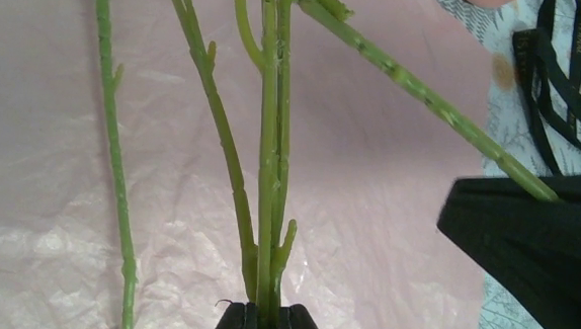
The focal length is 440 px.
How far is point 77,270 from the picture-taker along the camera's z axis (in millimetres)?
185

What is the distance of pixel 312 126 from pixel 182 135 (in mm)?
91

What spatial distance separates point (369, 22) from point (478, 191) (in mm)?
221

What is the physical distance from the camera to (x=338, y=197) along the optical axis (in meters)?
0.287

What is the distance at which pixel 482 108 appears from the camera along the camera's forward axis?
419 millimetres

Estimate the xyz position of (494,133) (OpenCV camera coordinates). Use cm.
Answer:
(19.2, -3.0, 42.6)

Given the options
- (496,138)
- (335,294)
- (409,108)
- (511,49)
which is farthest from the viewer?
(511,49)

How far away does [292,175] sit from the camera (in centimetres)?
26.6

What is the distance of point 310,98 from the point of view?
0.286 meters

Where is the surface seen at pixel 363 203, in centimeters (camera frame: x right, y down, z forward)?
(4.9, 2.7, 30.1)

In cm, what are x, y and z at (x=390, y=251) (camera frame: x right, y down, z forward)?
(6.9, 6.1, 31.0)

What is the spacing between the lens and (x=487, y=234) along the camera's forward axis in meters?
0.147

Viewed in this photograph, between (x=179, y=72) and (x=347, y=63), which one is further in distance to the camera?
(x=347, y=63)

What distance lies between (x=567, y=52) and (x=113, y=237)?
58.7 cm

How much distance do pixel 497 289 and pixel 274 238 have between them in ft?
1.179

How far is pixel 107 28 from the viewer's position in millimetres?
202

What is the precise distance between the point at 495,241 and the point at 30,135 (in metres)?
0.187

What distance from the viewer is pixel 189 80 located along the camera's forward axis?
0.232 metres

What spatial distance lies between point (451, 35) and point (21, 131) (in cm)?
36.0

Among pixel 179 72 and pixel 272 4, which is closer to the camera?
pixel 272 4

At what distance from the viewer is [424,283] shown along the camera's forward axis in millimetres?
328

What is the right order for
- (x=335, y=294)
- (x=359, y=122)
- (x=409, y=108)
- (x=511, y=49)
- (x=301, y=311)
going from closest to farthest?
(x=301, y=311)
(x=335, y=294)
(x=359, y=122)
(x=409, y=108)
(x=511, y=49)

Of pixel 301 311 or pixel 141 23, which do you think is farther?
pixel 141 23
